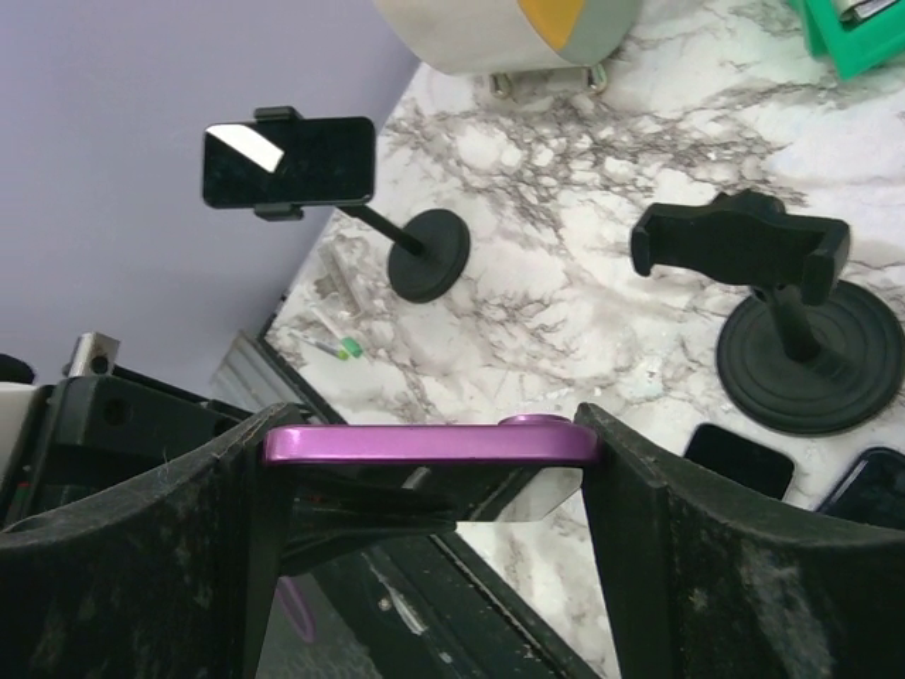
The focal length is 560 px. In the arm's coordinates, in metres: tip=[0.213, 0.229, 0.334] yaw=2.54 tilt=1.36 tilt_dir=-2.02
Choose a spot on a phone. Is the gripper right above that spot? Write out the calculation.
Phone: pixel (300, 161)
Where the gripper would land: (723, 525)
Gap right in the picture ≈ -0.209 m
Gap up in the picture ≈ 0.276 m
Picture right, in the arm's axes = (cos(yaw), sin(yaw)) = (cos(2.54), sin(2.54)) = (-0.824, 0.566)
Picture up, in the arm's axes = (-sin(yaw), cos(yaw)) = (-0.566, -0.824)
Move = gap right × picture right + gap up × picture up = -0.209 × (-0.824, 0.566) + 0.276 × (-0.566, -0.824) = (0.016, -0.346) m
New position = tip + move = (0.213, 0.229) + (0.016, -0.346) = (0.229, -0.117) m
Distance to move = √(0.016² + (-0.346)²) = 0.346 m
Lined up (within 0.02 m)? 0.346 ≥ 0.02, so no
